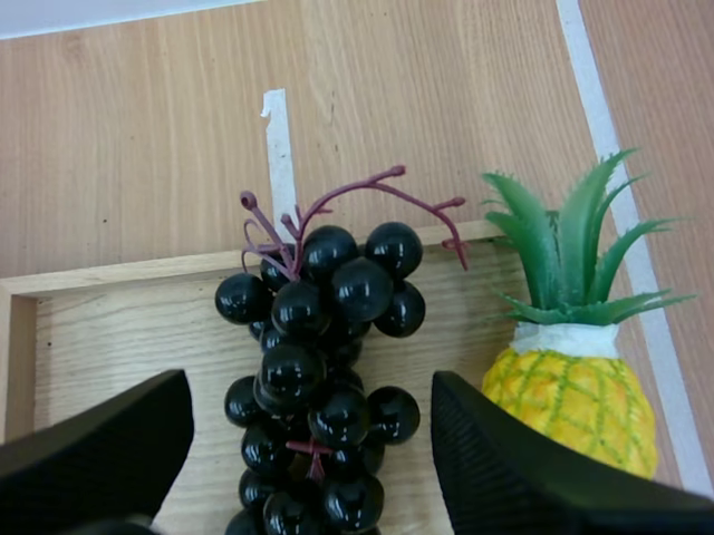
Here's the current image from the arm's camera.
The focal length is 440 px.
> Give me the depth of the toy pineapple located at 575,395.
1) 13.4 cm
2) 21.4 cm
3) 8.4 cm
1) 13.4 cm
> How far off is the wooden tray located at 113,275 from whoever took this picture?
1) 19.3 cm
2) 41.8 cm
1) 19.3 cm
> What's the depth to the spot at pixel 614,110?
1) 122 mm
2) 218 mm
2) 218 mm
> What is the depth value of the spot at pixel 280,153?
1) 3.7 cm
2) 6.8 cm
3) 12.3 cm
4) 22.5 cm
4) 22.5 cm
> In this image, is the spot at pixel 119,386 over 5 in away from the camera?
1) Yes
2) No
1) Yes
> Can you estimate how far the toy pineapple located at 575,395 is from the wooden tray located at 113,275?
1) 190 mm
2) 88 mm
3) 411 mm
1) 190 mm
